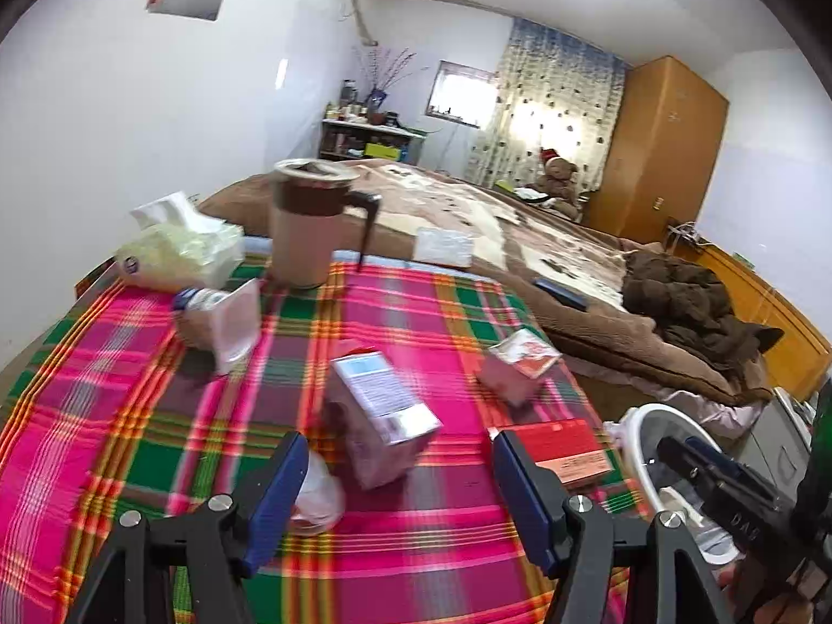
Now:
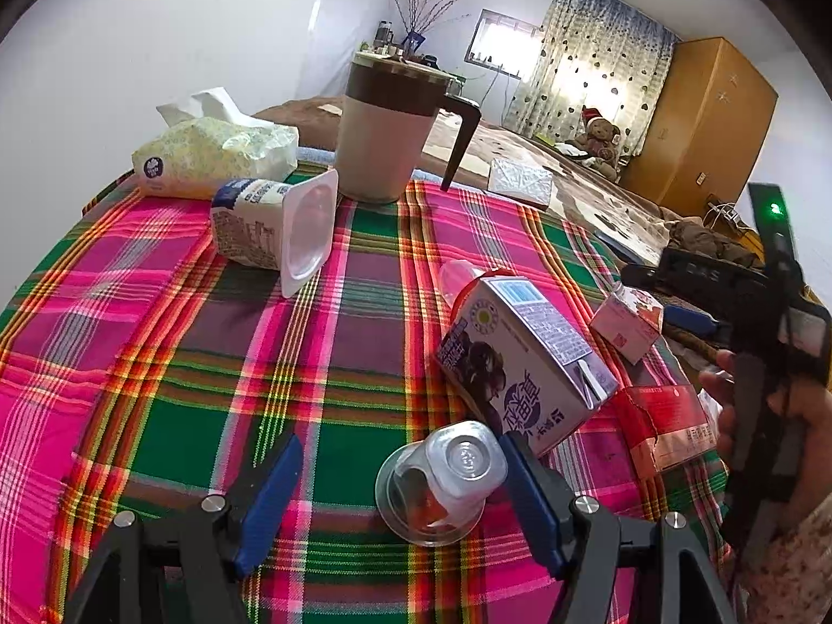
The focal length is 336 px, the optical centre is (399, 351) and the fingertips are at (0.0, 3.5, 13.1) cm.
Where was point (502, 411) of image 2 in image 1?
[353, 450]
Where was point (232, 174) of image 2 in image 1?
[188, 276]
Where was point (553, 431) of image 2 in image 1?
[376, 462]
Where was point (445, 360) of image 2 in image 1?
[323, 415]
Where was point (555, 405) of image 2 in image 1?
[372, 445]
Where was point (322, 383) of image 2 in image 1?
[244, 431]
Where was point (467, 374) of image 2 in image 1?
[336, 424]
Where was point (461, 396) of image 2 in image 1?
[335, 439]
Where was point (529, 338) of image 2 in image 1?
[355, 400]
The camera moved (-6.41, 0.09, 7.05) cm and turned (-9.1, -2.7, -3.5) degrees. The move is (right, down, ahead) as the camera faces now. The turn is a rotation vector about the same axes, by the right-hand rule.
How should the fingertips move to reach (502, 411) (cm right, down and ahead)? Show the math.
Match in image 1: (353, 450)
Lens distortion: small
With the camera's turn undone = (353, 450) rotated by (9.1, 2.7, 3.5) degrees = (366, 391)
Shift in x = 366 - 502 = -136 px
Pixels from centre = 366 - 399 = -33 px
Depth = (focal length * move right - pixels from centre * move ahead) / shift = (336 * (-6.41) - (-33) * 7.05) / (-136) = (-2153.76 - (-232.65)) / (-136) = -1921.11 / (-136) = 14.1 cm
Right of the camera: about 4.5 cm
Down from the camera: about 2.7 cm
From the fingertips = (right, down, depth) - fingertips = (4.5, 2.7, 14.1) - (0.0, 3.5, 13.1) = (4.5, -0.8, 1.0) cm
If I closed now, would that point be between the fingertips? maybe
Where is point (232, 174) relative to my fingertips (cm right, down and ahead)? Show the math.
Match in image 1: (188, 276)
Lens distortion: too large to triangulate
Depth: about 20.1 cm
Right of the camera: about -12.4 cm
Down from the camera: about -13.1 cm
From the fingertips = (right, down, depth) - fingertips = (-12.4, -13.1, 20.1) - (0.0, 3.5, 13.1) = (-12.4, -16.6, 7.0) cm
If I closed now, would that point be between the fingertips? no
